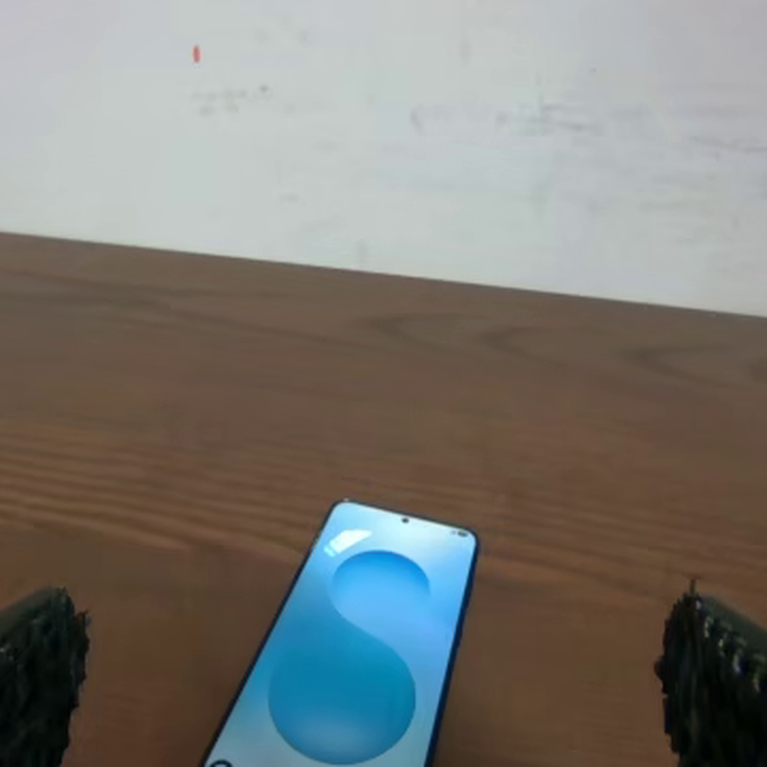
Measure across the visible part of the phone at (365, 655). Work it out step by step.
Actual size ≈ 7.5 cm
Endpoints: (269, 631), (448, 676)
Size in the image = √((448 - 269)² + (676 - 631)²) = 185 px
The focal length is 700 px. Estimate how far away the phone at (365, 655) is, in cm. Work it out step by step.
Depth = focal length × actual size / size in the image = 700 × 7.5 / 185 = 28.4 cm
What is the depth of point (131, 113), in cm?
57.8
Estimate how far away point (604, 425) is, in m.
0.445
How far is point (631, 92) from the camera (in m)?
0.535
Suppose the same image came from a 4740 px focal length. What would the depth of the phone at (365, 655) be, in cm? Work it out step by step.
Depth = focal length × actual size / size in the image = 4740 × 7.5 / 185 = 192.2 cm
